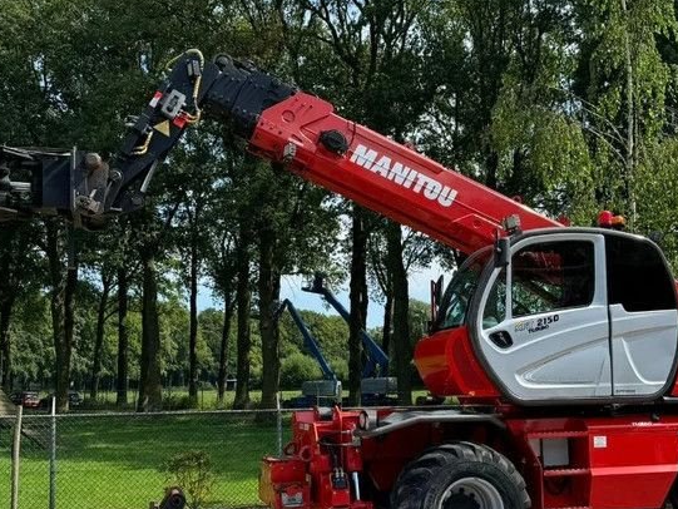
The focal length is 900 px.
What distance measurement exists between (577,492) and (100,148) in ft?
77.7

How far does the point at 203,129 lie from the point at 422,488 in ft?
77.0

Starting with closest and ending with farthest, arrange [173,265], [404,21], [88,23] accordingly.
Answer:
[404,21], [88,23], [173,265]

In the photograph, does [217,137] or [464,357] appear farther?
[217,137]

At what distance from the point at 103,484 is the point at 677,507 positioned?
11.0 meters

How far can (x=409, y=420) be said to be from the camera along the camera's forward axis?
7745mm

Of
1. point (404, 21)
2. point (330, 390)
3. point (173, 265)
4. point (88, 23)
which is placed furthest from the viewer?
point (173, 265)

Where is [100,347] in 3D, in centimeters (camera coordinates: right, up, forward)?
(-1544, -619, 6023)

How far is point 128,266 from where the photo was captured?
4096 cm

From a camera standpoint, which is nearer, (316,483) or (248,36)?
(316,483)

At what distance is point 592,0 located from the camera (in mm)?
14713

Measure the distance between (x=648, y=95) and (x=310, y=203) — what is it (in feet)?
49.7

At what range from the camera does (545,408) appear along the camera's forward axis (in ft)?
27.1

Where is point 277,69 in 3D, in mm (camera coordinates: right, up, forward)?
(-1856, 5717, 29005)

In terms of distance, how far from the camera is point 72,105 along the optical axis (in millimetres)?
35993

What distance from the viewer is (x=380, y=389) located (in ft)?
42.9

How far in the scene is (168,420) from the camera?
3041 cm

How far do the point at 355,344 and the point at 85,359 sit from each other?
50.1 m

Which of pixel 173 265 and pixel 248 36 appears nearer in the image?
pixel 248 36

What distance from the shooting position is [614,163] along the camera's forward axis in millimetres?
14407

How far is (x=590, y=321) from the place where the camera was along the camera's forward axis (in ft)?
26.7

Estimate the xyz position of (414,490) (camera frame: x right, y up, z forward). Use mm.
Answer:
(629, -1980, 7395)

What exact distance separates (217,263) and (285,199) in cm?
1275
